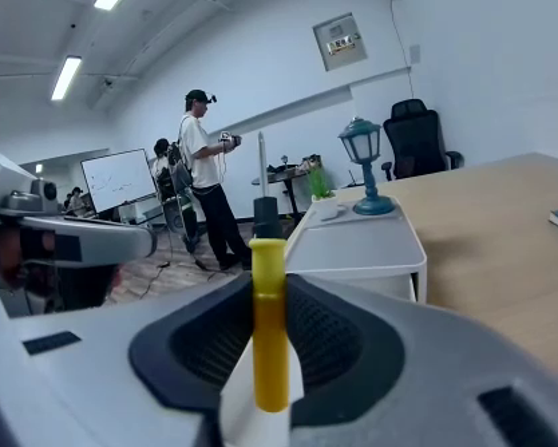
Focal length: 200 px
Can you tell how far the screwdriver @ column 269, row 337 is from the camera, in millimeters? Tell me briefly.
Looking through the camera, the screwdriver @ column 269, row 337 is about 114 millimeters away.
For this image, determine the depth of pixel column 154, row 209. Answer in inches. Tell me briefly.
From the lens, pixel column 154, row 209 is about 156.9 inches away.
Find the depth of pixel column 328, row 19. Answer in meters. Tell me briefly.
Pixel column 328, row 19 lies at roughly 1.425 meters from the camera.
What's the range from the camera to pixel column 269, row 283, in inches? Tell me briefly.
Pixel column 269, row 283 sits 4.4 inches from the camera.
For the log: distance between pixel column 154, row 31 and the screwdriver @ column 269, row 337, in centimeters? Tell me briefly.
The distance of pixel column 154, row 31 from the screwdriver @ column 269, row 337 is about 366.8 centimeters.
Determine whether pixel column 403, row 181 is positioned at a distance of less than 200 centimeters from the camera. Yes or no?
yes
